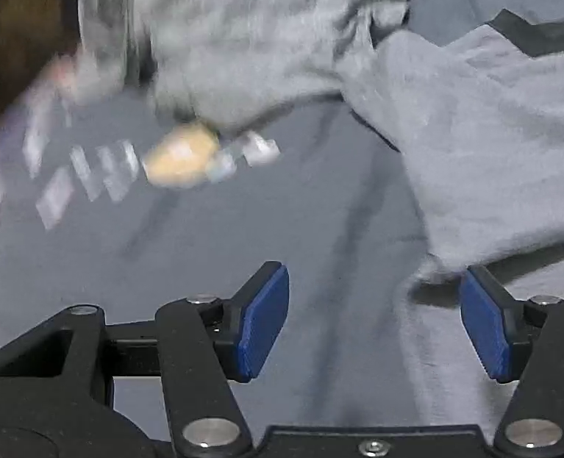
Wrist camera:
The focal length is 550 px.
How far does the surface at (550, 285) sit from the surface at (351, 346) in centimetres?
roughly 8.8 cm
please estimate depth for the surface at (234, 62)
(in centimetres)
roughly 38.6 cm
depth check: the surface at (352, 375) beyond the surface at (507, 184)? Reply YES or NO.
NO
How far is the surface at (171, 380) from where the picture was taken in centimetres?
roughly 8.3 cm
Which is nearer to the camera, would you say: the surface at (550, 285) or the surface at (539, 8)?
the surface at (550, 285)
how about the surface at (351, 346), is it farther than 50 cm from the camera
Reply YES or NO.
NO
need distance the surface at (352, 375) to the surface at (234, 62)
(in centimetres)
roughly 25.1 cm
